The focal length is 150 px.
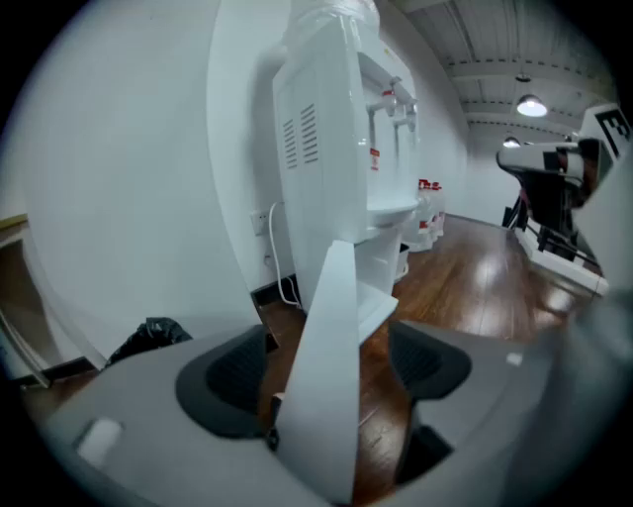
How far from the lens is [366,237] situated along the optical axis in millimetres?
255

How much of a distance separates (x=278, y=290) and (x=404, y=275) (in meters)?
0.631

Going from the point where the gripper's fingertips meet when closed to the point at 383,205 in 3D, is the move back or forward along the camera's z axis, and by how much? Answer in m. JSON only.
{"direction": "forward", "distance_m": 0.167}

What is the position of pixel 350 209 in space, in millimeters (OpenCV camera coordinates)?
(50, -68, 236)

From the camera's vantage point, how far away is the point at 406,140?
1.002 feet

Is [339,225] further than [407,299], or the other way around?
[407,299]

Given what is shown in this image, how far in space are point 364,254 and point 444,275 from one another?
1.816ft

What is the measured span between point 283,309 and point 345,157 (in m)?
0.562

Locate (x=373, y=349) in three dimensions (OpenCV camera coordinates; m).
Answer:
(0.168, 0.312, 0.407)

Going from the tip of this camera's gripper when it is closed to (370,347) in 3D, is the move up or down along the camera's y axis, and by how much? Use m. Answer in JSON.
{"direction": "down", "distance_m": 0.255}

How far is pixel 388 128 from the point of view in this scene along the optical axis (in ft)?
0.850

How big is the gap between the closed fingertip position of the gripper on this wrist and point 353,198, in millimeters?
183

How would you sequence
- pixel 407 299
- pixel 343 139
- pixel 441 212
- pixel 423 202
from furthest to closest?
pixel 441 212
pixel 423 202
pixel 407 299
pixel 343 139

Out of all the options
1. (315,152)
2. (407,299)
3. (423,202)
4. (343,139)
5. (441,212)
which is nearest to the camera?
(343,139)

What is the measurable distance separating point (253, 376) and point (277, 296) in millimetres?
585

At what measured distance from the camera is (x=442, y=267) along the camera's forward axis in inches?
29.21

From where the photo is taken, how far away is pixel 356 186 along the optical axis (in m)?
0.213

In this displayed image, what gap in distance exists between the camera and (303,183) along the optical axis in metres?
0.310

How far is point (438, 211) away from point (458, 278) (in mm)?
634

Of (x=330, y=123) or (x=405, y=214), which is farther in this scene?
(x=405, y=214)

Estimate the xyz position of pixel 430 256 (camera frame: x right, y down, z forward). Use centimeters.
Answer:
(73.7, 4.2, 86.2)

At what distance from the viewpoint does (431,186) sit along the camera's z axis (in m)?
1.006

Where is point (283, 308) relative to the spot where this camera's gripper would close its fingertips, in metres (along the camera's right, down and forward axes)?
(-0.159, 0.184, 0.469)

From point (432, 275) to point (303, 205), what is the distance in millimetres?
779

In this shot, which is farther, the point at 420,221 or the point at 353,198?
the point at 420,221

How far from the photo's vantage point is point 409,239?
0.942m

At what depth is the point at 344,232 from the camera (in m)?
0.263
